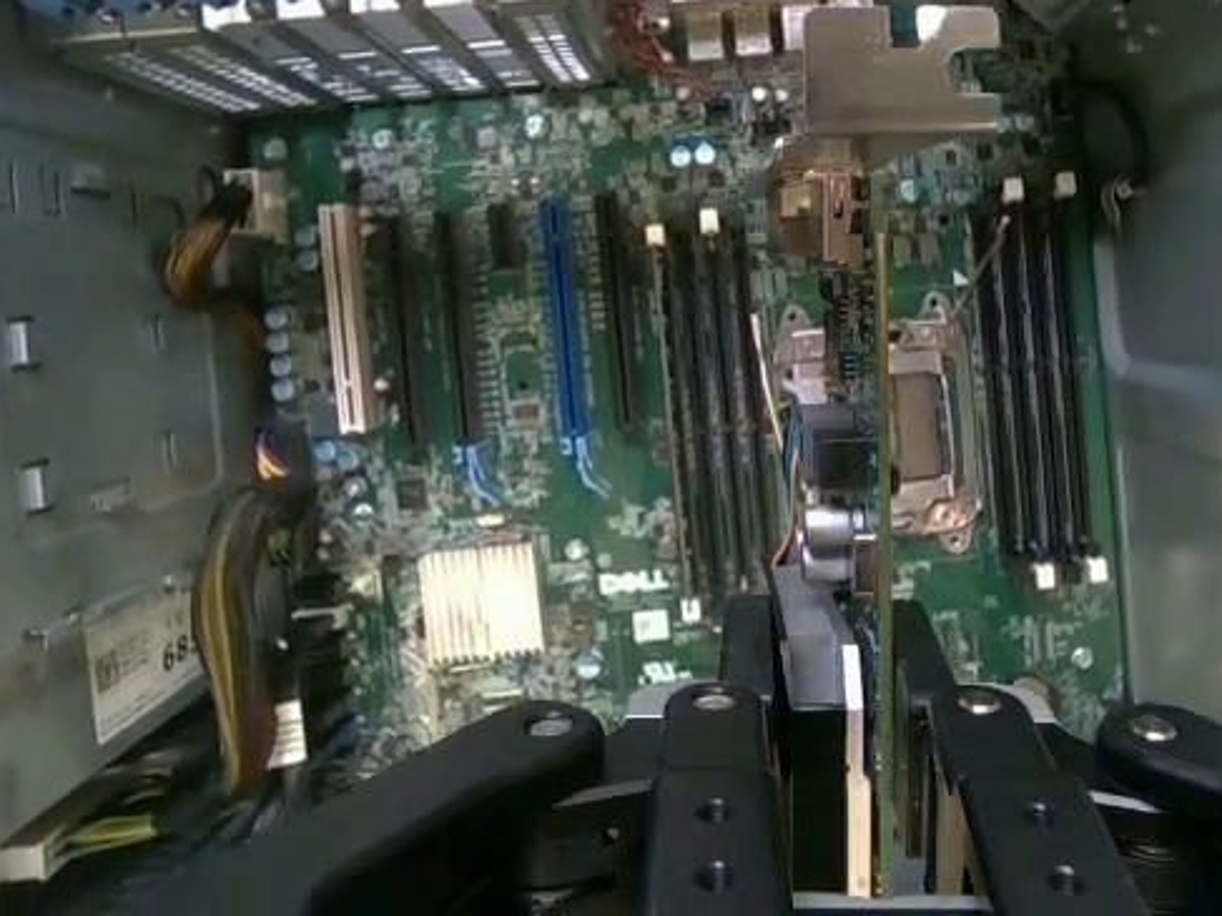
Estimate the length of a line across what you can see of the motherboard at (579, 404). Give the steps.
True size: about 32.0 cm
Edge pixels: (266, 427), (1097, 366)
Size in pixels = sqrt((1097 - 266)^2 + (427 - 366)^2) = 833 px
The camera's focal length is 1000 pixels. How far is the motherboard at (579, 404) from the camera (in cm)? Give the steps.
Depth = focal length * true size / size in pixels = 1000 * 32.0 / 833 = 38.4 cm
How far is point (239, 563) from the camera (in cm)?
30.4
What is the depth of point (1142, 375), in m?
0.36
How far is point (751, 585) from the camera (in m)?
0.38
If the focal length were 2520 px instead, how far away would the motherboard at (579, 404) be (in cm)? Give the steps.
Depth = focal length * true size / size in pixels = 2520 * 32.0 / 833 = 96.8 cm
